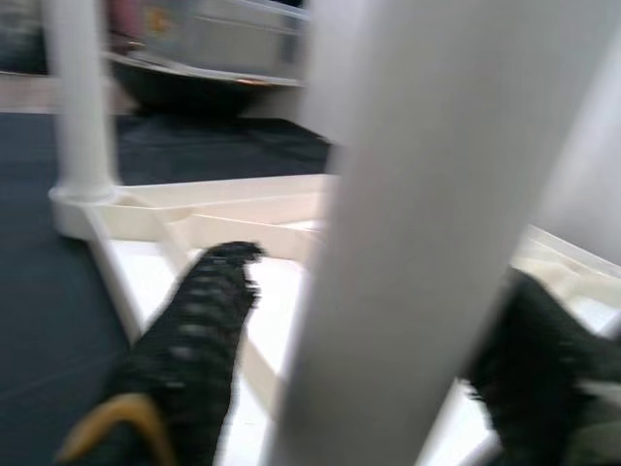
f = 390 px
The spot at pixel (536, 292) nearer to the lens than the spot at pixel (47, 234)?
Yes
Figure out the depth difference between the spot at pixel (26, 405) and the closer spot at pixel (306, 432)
Close to 12.8cm.
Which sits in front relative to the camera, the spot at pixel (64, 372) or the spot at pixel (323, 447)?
The spot at pixel (323, 447) is closer.
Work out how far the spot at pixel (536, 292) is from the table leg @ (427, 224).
Roughly 2.8cm.
